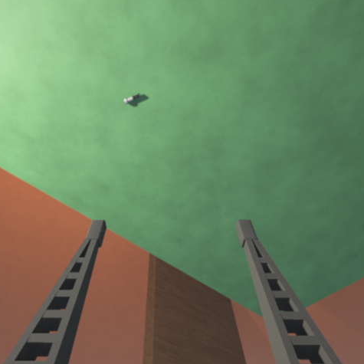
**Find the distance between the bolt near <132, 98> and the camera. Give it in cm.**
38.9

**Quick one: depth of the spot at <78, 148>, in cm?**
43.4

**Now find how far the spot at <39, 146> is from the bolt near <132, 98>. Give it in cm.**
19.0

